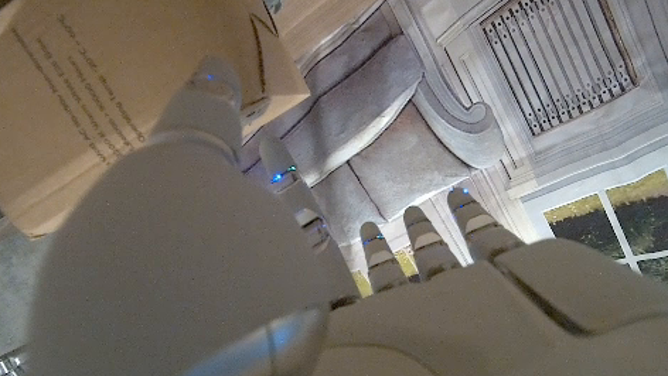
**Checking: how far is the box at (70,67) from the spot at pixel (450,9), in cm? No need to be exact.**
49 centimetres

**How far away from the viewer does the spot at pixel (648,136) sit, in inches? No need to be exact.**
17 inches

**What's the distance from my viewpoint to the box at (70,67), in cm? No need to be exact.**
16 centimetres

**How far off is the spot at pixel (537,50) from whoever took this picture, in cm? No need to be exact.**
46 centimetres

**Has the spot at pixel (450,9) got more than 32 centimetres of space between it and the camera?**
yes

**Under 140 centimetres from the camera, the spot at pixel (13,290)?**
yes

